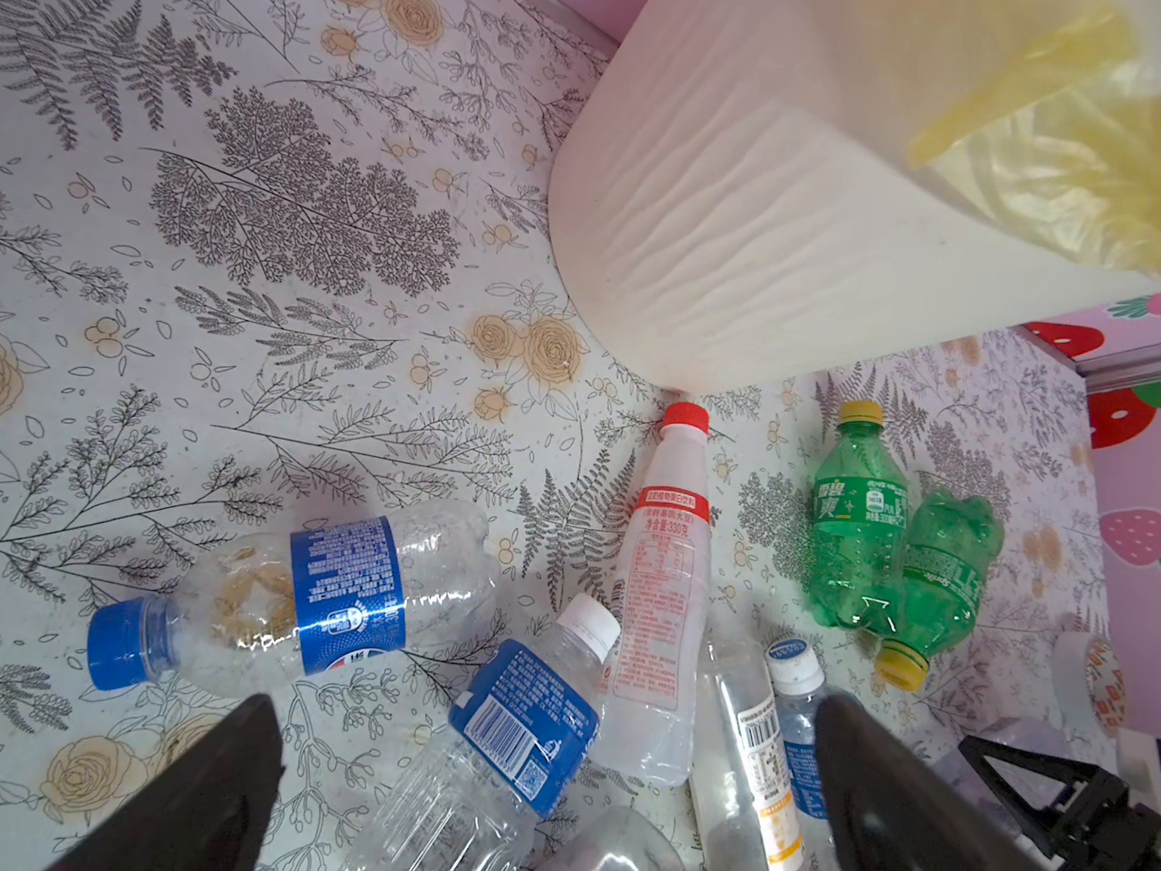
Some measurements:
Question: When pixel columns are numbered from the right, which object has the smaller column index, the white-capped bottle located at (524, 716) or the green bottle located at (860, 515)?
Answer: the green bottle

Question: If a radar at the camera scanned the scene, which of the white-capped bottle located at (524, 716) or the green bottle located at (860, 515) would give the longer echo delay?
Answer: the green bottle

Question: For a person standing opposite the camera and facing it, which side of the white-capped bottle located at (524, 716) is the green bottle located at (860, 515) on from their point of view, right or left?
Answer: left

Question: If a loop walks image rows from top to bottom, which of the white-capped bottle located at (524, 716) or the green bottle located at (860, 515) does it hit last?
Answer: the white-capped bottle

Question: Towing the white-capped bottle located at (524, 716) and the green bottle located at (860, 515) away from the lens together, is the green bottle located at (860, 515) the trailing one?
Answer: no

